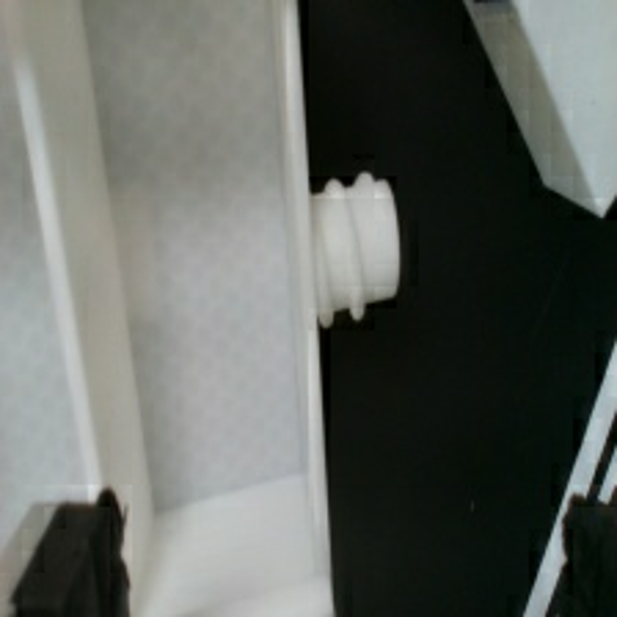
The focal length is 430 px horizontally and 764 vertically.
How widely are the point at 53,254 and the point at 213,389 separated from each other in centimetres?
6.6

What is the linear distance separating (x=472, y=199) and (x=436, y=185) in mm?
15

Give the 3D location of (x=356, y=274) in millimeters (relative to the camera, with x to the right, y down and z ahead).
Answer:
(13, -5, 124)

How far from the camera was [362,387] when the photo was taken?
0.174m

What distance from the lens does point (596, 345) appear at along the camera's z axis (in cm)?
18.5

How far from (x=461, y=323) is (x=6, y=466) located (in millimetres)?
173

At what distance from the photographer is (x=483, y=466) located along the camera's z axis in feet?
0.618

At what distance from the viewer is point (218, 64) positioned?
143 mm

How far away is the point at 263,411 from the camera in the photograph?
0.167 meters

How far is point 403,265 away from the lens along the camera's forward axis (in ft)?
0.547

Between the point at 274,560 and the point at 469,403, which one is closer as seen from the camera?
the point at 274,560

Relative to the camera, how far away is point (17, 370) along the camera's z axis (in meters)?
0.151

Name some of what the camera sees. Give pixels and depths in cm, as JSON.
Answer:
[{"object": "short white peg", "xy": [353, 254], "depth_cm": 12.3}]

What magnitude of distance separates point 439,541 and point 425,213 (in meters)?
0.084

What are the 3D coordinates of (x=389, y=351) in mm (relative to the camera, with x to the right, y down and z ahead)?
(31, 11, 173)

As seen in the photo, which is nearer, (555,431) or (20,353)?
(20,353)

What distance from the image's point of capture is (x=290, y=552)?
0.489 ft

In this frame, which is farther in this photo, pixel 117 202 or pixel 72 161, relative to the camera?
pixel 117 202
